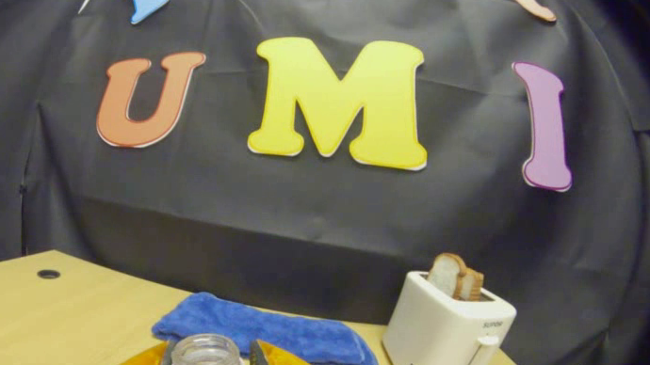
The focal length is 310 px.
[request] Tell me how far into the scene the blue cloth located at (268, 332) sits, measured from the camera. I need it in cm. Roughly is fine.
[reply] 45 centimeters
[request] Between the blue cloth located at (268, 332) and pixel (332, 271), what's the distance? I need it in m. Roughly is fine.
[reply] 0.19 meters
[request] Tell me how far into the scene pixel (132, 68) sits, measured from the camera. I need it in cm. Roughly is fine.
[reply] 69 centimeters
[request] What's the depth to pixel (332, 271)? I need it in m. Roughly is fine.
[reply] 0.58 meters
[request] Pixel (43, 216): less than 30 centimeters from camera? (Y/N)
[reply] N
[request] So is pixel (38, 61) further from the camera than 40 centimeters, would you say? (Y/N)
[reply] Y
